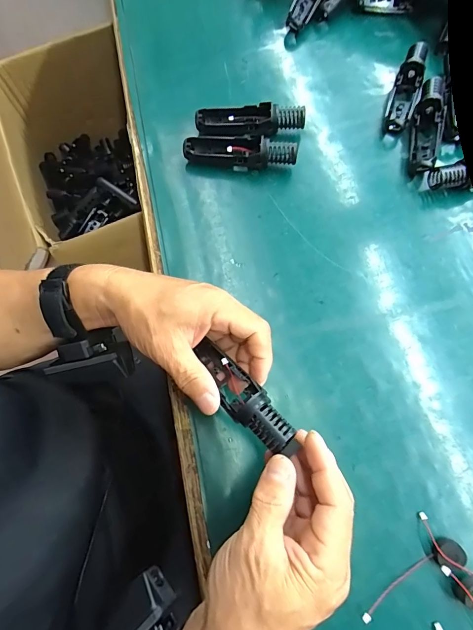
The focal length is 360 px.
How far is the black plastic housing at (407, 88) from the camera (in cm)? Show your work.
Endpoints: (425, 42), (389, 134)
Actual size ~ 11.6 cm
Size in the image = sqrt((425 - 389)**2 + (134 - 42)**2) = 99 px
Depth = focal length * actual size / size in the image = 360 * 11.6 / 99 = 42.2 cm
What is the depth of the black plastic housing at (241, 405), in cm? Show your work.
Endpoints: (194, 348), (297, 452)
Actual size ~ 11.4 cm
Size in the image = sqrt((297 - 194)**2 + (452 - 348)**2) = 146 px
Depth = focal length * actual size / size in the image = 360 * 11.4 / 146 = 28.1 cm
